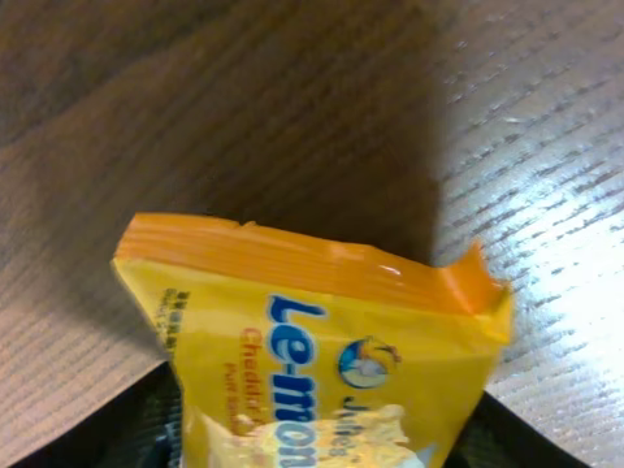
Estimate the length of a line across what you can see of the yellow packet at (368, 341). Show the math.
Actual span ~ 5.4 cm
Endpoints: (161, 341), (507, 341)
Span in pixels = 507 - 161 = 346 px
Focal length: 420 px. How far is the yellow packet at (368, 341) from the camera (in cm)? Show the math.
Depth = focal length * actual span / span in pixels = 420 * 5.4 / 346 = 6.6 cm
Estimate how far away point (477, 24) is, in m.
0.061
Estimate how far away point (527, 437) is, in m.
0.061
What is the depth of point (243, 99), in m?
0.070
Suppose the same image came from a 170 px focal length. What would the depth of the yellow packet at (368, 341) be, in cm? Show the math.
Depth = focal length * actual span / span in pixels = 170 * 5.4 / 346 = 2.7 cm
